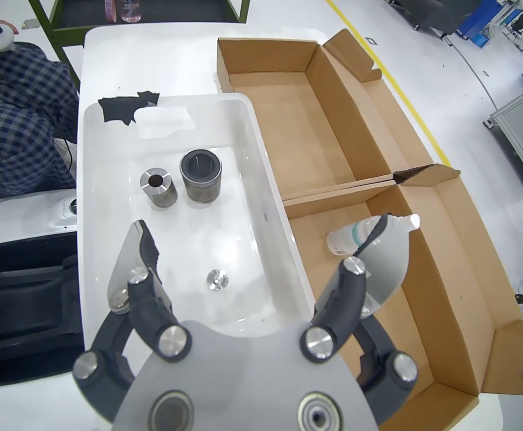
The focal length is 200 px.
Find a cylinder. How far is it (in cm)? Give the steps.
Pixel: (200, 166)
Edge pixels: (182, 176), (221, 176)
Size in the image = 221 − 182 = 39 px
Actual size ≈ 4.6 cm
Distance from the camera = focal length × actual size / size in the image = 200 × 4.6 / 39 = 23.6 cm
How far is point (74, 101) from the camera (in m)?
0.511
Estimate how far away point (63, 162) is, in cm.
48.8
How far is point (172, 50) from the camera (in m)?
0.399
